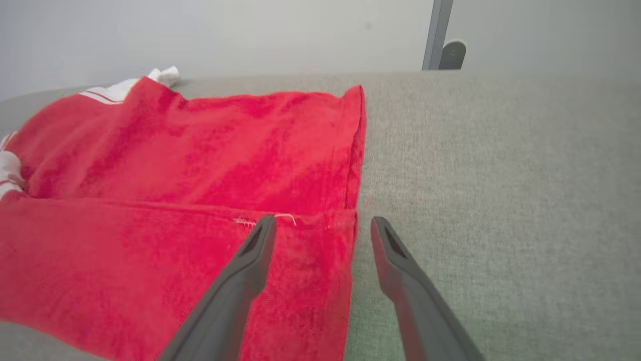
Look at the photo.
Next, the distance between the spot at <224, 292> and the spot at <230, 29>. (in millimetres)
542
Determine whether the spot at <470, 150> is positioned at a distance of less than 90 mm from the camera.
No
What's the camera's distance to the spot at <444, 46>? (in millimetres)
501
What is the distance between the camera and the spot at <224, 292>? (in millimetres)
69
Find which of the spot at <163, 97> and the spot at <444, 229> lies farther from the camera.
spot at <163, 97>
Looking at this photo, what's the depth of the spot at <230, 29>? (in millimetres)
479
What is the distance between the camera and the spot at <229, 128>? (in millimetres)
228
